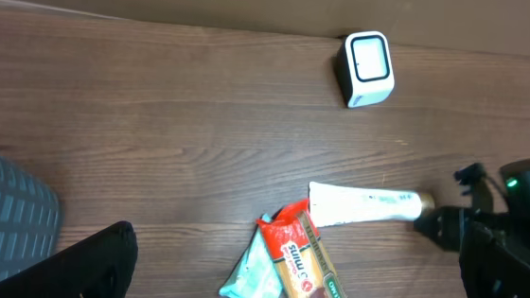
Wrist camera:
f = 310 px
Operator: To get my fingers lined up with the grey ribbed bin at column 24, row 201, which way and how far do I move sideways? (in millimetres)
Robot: Left 313 millimeters
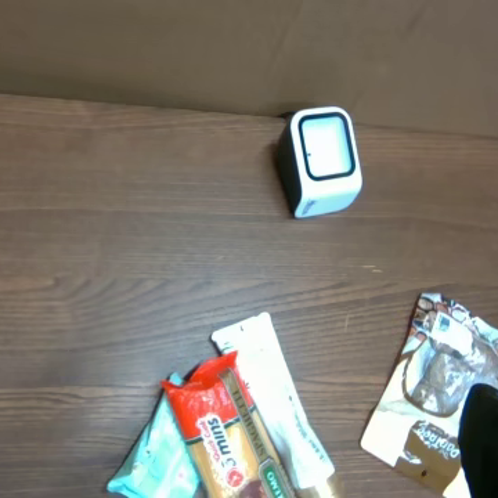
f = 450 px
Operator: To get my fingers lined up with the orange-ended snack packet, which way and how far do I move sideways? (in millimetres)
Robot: Right 15 millimeters
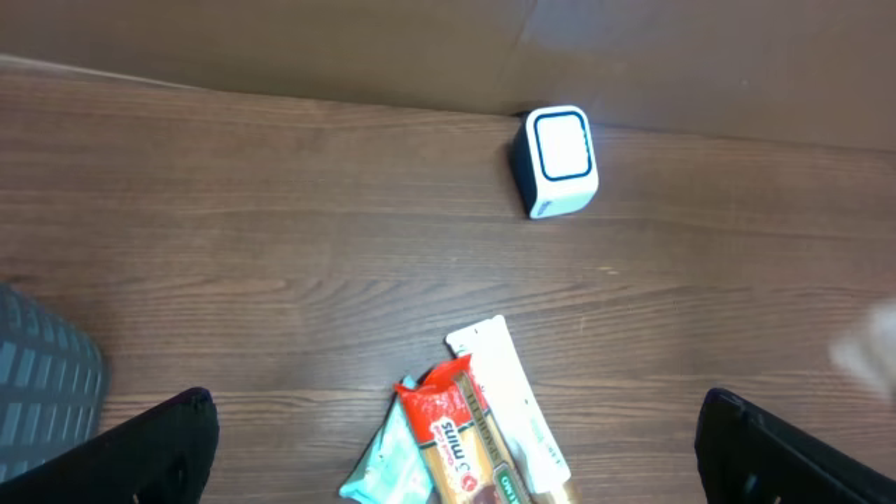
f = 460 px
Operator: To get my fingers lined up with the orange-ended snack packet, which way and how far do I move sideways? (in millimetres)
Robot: Right 14 millimeters
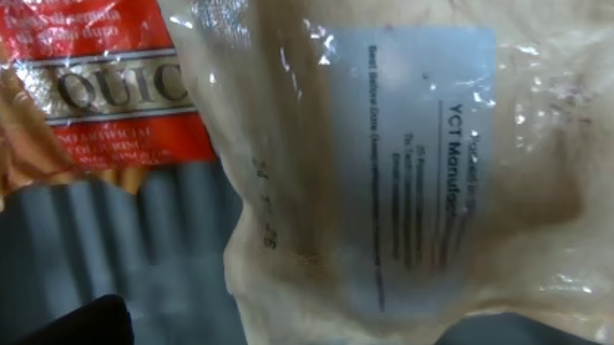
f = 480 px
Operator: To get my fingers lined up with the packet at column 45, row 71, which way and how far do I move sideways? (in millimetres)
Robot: Left 82 millimeters
